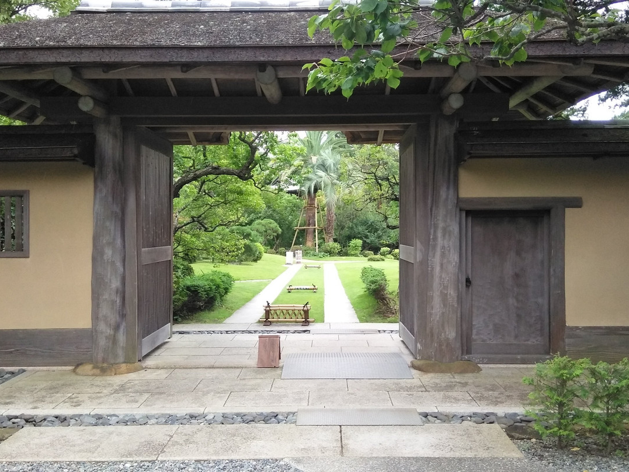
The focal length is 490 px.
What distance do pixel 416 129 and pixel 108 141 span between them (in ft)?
12.6

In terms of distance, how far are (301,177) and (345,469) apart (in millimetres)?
13821

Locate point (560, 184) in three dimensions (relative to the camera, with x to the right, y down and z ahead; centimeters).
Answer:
(307, -64, 607)

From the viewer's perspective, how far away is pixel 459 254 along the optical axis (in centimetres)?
603

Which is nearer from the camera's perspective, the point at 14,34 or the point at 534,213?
the point at 14,34

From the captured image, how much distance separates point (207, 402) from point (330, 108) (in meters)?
3.68

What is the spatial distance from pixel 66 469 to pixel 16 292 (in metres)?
3.50

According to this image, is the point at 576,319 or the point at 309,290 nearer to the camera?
the point at 576,319

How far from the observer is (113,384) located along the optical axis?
551 centimetres

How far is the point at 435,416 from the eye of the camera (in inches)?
178

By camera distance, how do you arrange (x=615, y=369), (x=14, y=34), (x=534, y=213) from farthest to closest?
(x=534, y=213) > (x=14, y=34) > (x=615, y=369)

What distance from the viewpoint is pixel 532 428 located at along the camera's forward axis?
4.24 meters

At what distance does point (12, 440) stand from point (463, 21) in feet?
15.5

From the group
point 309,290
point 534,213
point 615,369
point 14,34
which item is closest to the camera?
point 615,369

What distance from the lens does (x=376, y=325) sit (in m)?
9.88

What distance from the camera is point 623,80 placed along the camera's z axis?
5.29 m

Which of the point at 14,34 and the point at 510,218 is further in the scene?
the point at 510,218

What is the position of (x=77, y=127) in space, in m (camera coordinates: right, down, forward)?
(-3.05, -1.40, 6.26)

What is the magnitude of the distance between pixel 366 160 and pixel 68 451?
10.4 meters

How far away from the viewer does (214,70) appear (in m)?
5.01

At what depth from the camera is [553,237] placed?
606cm

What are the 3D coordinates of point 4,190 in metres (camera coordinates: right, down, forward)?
(-3.95, -0.58, 6.19)

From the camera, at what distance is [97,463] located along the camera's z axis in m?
3.58
